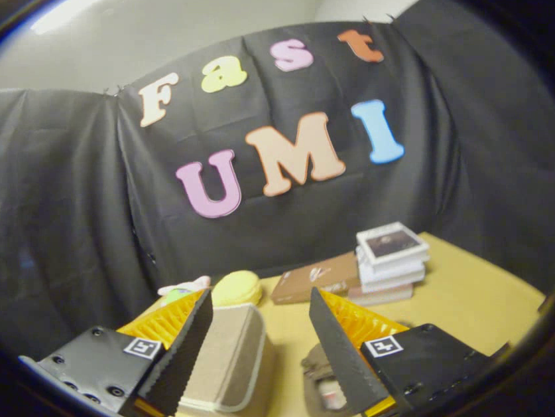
[request] Which one is less deep in the scene, point 388,263 or point 285,54? Answer in a sentence.
[reply] In this photo, of point 388,263 and point 285,54, the one closer to the camera is point 388,263.
[request] Let me check the distance from point 160,110 to point 278,90. [cm] Answer in a sentence.
[reply] The Euclidean distance from point 160,110 to point 278,90 measures 62.1 cm.
[request] Camera-to-point 347,245 range (cm)? Answer in a sentence.
[reply] The estimated depth of point 347,245 from the camera is 92.5 cm.
[request] Kindly provide the distance between point 347,245 and point 272,236. [cm] Answer in a sentence.
[reply] The distance of point 347,245 from point 272,236 is about 34.2 cm.
[request] Is point 160,110 less than 200 cm from the camera?
[reply] yes
[request] how far away is point 272,236 from the camera in this shot
[cm] Answer in a sentence.
[reply] Point 272,236 has a depth from the camera of 95.1 cm.
